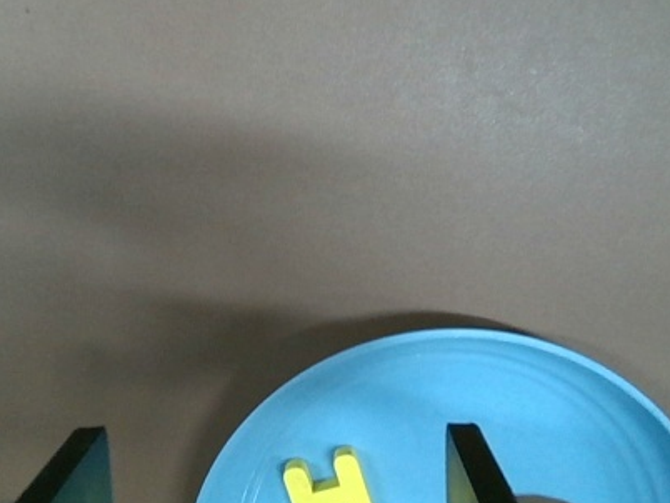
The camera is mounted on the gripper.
Prompt: Is the blue plate at column 584, row 387 less than 100 millimetres from the camera?
Response: No.

Prompt: What's the z-distance of pixel column 182, row 370 from the camera? Tell me briefly.
Response: Pixel column 182, row 370 sits about 250 millimetres away.

Prompt: is pixel column 497, row 140 further away than 140 millimetres from cam
Response: Yes.

